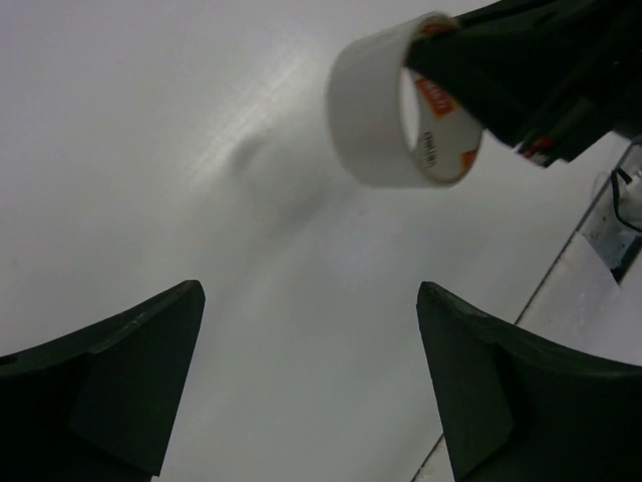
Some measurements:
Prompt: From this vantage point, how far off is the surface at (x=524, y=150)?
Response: 194 mm.

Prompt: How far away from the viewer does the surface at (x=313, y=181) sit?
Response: 383 mm.

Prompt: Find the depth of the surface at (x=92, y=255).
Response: 318 mm.

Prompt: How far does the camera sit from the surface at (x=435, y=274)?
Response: 448 mm.

